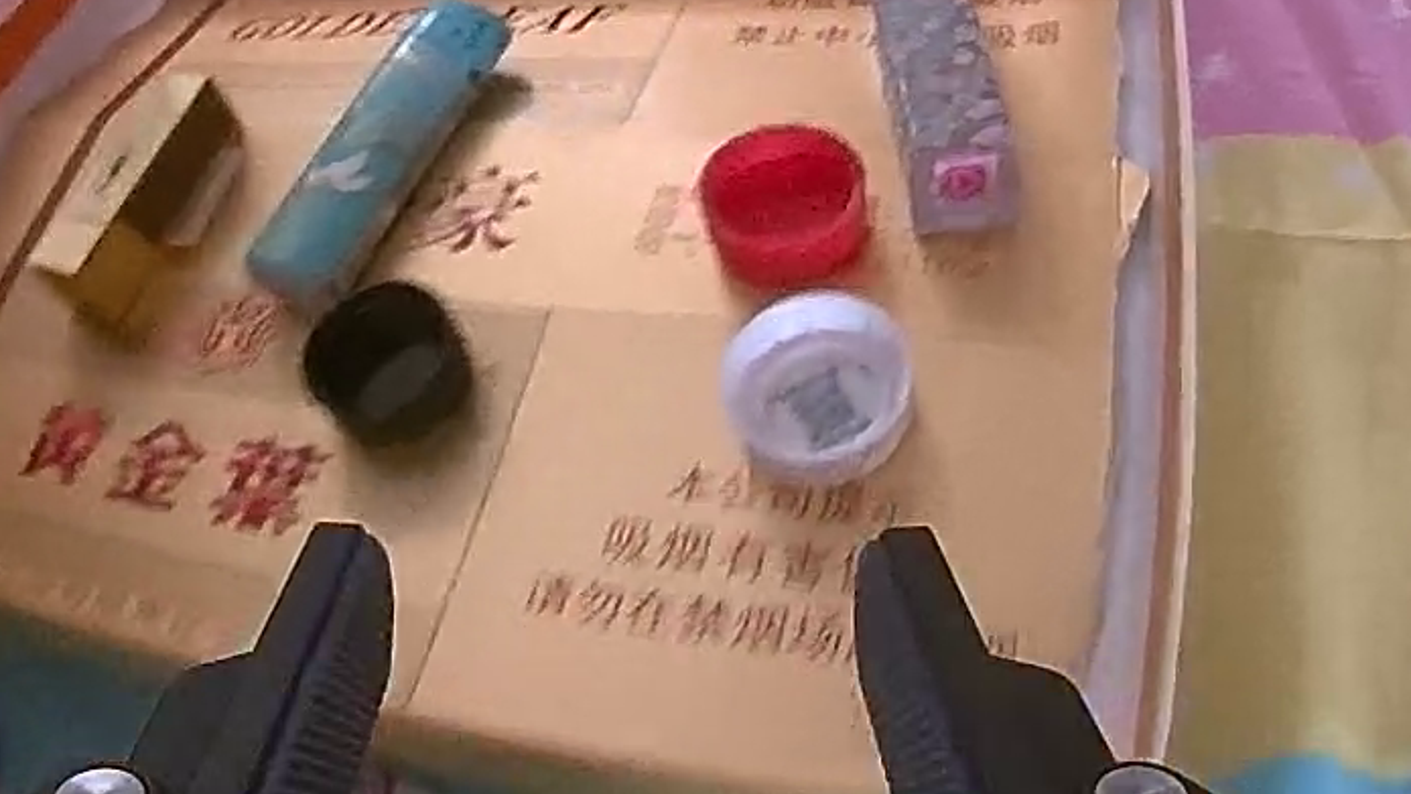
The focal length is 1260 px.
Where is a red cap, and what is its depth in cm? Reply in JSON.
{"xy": [784, 191], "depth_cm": 23.1}
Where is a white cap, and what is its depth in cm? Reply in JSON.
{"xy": [819, 376], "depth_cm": 19.6}
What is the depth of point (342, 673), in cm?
10.0
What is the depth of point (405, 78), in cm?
27.3
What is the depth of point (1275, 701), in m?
0.155
